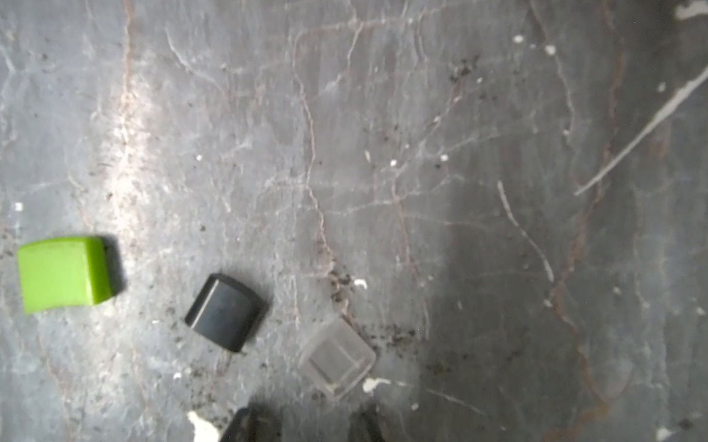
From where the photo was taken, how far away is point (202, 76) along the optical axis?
0.285ft

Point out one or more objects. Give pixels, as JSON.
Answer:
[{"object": "clear cover", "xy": [338, 360]}]

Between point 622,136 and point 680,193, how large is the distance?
0.080 feet

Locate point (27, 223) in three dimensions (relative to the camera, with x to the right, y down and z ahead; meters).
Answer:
(-0.089, 0.001, 0.079)

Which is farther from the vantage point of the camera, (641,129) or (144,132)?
(641,129)

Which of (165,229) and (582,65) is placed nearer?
(165,229)

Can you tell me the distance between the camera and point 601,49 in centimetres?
10.7

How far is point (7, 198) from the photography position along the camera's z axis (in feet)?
0.256

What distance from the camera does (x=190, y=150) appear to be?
8.7cm

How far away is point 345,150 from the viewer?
94 millimetres

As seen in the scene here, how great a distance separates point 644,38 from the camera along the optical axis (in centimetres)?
10.9

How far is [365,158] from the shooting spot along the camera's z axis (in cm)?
9.5

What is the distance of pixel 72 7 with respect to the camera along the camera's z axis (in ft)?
0.264

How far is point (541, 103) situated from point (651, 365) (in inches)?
3.23

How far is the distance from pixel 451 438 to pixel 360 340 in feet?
0.133

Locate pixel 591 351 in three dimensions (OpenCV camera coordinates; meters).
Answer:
(0.070, 0.037, 0.109)
